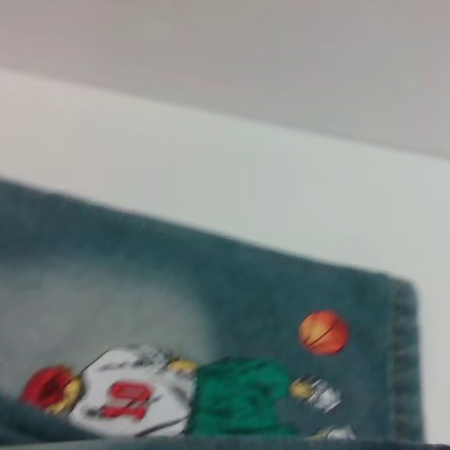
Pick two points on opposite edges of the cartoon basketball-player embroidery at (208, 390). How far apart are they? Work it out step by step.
Real span ≈ 15.8 cm
Opposite edges: (23, 390), (337, 390)
Span in the image = 337 - 23 = 314 px
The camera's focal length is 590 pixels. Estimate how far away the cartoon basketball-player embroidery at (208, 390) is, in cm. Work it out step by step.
Depth = focal length · real span / span in the image = 590 · 15.8 / 314 = 29.7 cm
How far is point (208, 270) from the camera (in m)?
0.355
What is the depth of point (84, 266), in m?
0.344
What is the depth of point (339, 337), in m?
0.340
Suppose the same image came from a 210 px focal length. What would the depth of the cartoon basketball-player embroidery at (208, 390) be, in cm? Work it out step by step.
Depth = focal length · real span / span in the image = 210 · 15.8 / 314 = 10.6 cm
